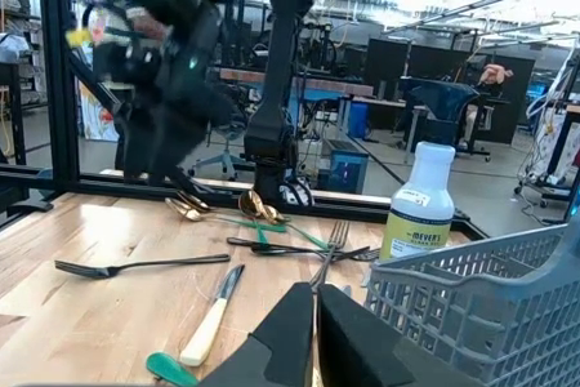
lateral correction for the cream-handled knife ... left
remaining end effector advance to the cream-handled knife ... 7.9 inches
